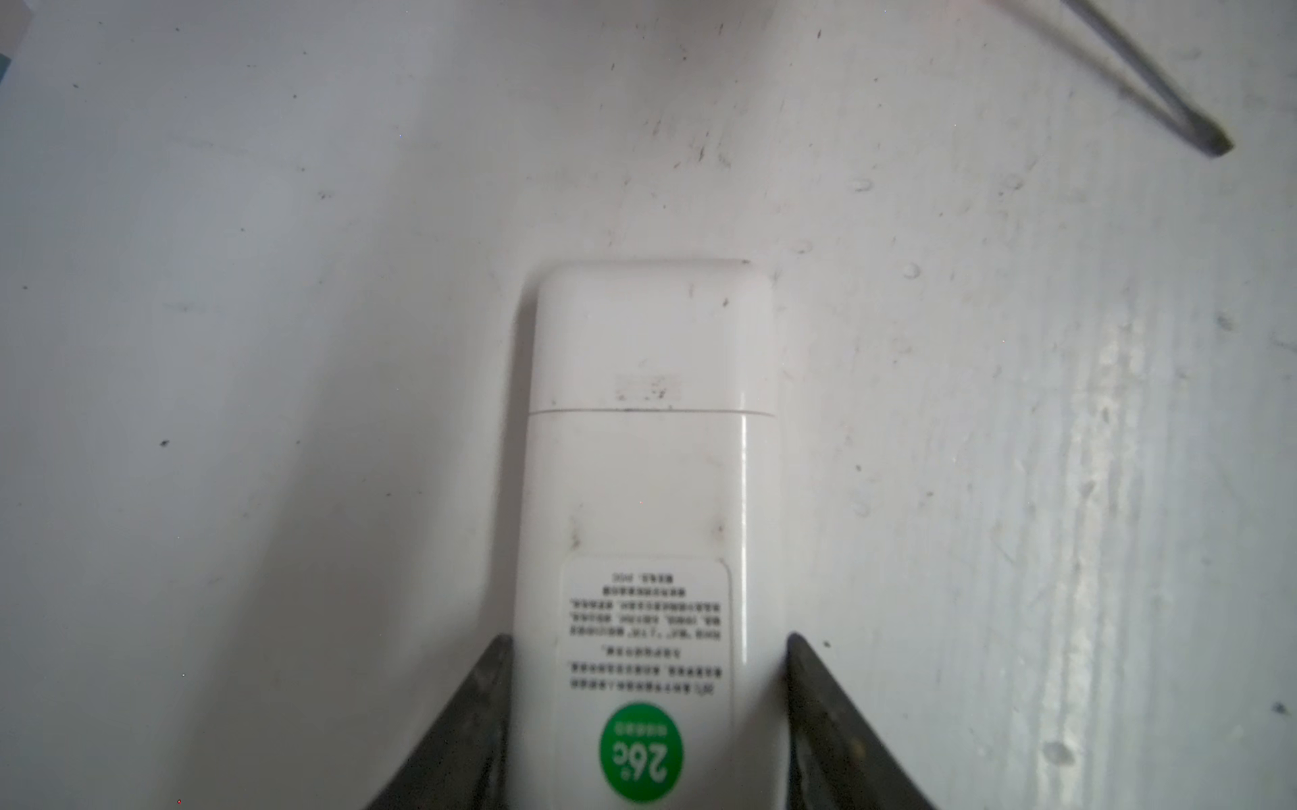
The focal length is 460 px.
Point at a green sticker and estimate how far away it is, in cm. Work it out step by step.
Location: (642, 749)
Edges: (599, 752), (683, 752)
Size in pixels = 683 - 599 = 84 px
True size: about 1.5 cm
Depth = focal length * true size / size in pixels = 460 * 1.5 / 84 = 8.2 cm
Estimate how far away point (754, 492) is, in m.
0.090
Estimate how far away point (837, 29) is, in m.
0.124
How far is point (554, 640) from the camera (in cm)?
8.6
